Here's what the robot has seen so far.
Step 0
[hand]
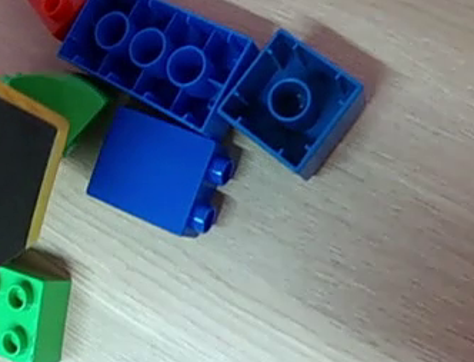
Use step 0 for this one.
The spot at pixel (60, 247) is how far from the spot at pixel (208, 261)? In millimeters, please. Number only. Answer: 59
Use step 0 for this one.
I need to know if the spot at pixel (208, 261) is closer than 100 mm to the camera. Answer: No
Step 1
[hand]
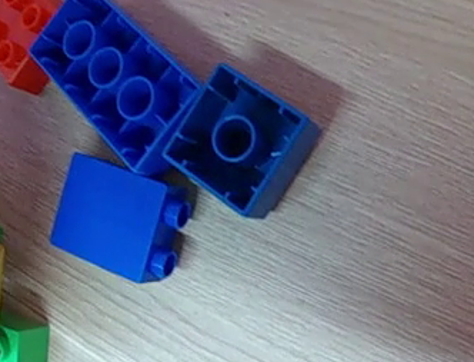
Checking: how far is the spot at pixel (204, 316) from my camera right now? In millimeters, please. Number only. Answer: 187
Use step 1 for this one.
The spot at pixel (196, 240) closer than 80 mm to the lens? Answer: No
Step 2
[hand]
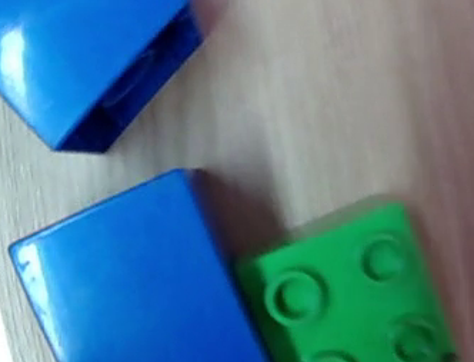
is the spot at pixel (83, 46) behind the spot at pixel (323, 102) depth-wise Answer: No
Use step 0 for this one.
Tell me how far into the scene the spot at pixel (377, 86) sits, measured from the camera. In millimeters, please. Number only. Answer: 189
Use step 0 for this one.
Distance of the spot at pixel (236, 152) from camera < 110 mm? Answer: No
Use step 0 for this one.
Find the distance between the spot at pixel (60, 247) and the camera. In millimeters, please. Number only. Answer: 213
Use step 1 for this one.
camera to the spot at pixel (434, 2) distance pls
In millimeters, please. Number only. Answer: 172
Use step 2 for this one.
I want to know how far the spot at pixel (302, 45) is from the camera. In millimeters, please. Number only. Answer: 119
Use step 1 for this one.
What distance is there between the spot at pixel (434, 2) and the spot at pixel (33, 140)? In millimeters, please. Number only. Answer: 150
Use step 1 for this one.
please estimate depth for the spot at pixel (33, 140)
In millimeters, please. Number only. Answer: 218
